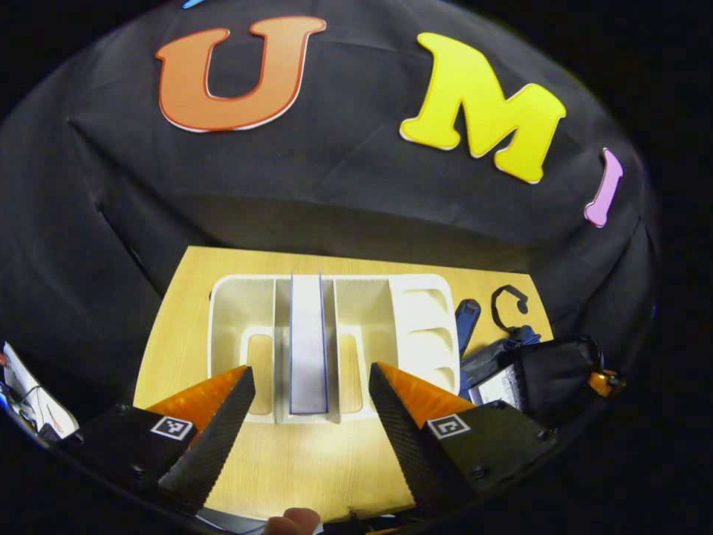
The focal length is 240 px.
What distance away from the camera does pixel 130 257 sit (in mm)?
453

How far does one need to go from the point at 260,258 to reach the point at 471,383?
0.568 meters

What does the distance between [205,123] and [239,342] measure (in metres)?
0.440

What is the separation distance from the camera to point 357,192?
16.49 inches

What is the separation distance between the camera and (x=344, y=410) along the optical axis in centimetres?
35.5

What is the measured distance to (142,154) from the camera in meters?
0.257

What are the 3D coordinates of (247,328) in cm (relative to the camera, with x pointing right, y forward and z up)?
(-19.2, 37.7, -12.7)

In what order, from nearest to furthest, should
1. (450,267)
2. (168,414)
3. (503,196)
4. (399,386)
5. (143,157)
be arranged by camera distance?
1. (168,414)
2. (399,386)
3. (143,157)
4. (503,196)
5. (450,267)

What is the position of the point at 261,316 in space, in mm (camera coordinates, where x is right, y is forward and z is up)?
(-155, 356, -92)

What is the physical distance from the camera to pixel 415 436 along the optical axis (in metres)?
0.068

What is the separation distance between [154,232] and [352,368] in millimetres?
618

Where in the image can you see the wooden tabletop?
(288, 468)

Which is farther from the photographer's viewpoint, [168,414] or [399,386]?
[399,386]

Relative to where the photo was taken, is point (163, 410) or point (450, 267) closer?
point (163, 410)

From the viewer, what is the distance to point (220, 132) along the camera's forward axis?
0.279 meters

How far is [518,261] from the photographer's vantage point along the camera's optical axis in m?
0.630

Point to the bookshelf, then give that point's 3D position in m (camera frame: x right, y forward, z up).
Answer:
[406,312], at (0.071, 0.314, -0.069)

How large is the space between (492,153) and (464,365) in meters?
0.473

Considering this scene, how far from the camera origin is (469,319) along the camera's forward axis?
527mm
